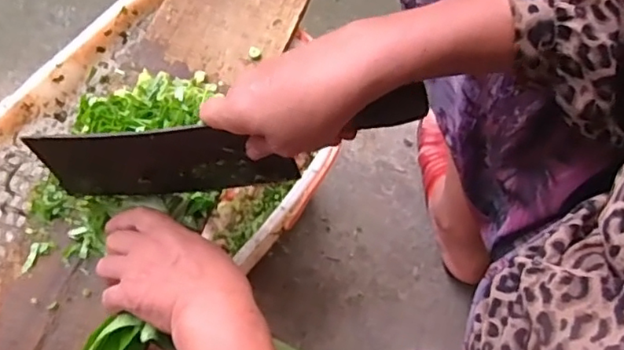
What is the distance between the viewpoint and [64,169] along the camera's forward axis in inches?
18.00

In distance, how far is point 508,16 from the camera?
0.352 metres

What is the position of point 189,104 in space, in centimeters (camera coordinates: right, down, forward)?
(-11.2, -6.4, 53.2)

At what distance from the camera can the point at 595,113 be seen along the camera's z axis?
1.221ft

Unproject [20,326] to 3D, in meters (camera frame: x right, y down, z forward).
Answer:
(-0.247, 0.129, 0.492)

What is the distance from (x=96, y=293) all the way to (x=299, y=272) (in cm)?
30.7

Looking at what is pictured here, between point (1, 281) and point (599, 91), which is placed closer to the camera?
point (599, 91)

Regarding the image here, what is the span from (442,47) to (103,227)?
33.1 centimetres

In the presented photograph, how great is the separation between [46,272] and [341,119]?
0.309m

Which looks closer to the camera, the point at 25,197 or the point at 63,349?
the point at 63,349

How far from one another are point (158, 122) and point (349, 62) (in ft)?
0.735

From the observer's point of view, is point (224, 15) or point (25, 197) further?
point (25, 197)

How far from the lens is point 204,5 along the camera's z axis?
0.591 m

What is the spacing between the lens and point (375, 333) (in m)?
0.744

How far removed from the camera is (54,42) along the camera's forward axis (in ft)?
2.810

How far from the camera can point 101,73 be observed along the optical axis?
2.173ft

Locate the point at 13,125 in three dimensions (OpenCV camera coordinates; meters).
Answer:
(-0.311, -0.051, 0.605)

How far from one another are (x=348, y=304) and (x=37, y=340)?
382mm

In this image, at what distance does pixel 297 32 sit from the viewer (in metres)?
0.605

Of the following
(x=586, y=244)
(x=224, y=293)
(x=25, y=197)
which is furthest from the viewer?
(x=25, y=197)

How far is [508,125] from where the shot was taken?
47.8 centimetres

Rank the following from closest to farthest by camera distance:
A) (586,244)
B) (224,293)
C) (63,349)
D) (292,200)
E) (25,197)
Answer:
(586,244) < (224,293) < (63,349) < (292,200) < (25,197)

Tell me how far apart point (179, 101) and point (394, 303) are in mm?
399
